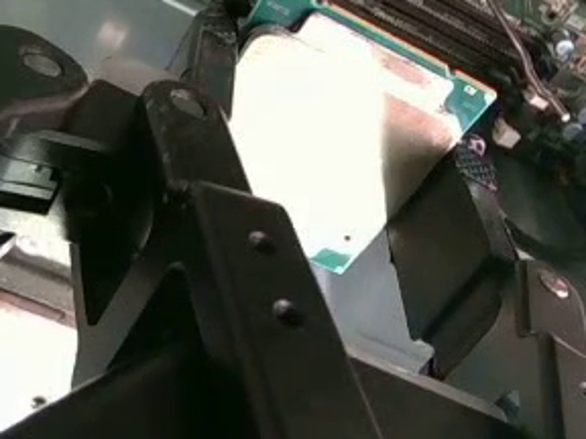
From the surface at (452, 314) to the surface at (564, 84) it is 7.9 inches.
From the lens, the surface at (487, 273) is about 5.3 inches away.
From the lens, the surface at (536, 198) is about 12.5 inches away.
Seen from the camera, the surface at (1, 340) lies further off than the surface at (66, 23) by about 6.7 inches.
